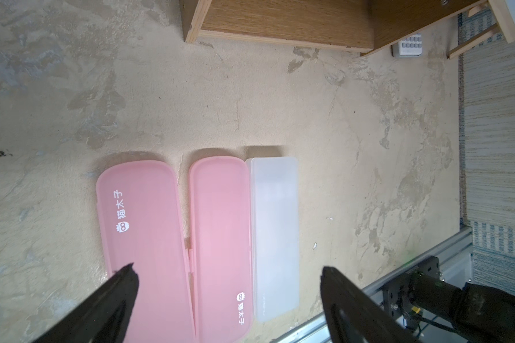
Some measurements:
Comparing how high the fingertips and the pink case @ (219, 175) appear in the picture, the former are lower.
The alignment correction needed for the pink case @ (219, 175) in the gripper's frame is 15 mm left and 21 mm down.
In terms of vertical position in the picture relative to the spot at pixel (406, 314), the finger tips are further up.
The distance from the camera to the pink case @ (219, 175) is 225 mm.
